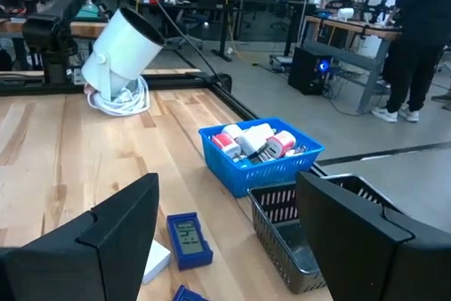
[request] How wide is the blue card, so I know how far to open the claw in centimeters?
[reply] 3.4 centimetres
